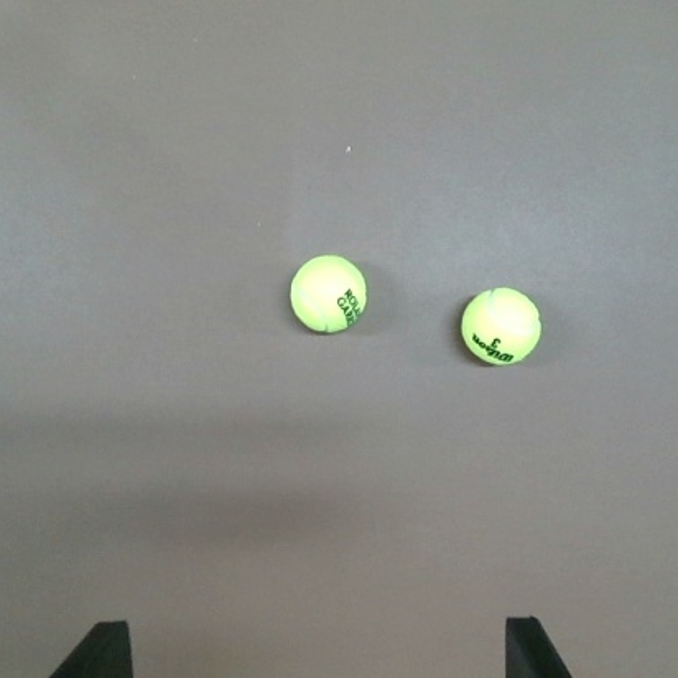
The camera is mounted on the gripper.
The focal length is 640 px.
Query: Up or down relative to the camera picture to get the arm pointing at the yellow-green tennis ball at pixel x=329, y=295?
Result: up
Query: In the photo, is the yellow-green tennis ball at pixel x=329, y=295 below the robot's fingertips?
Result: no
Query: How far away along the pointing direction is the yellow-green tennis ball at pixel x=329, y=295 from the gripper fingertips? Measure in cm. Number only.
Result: 39.4
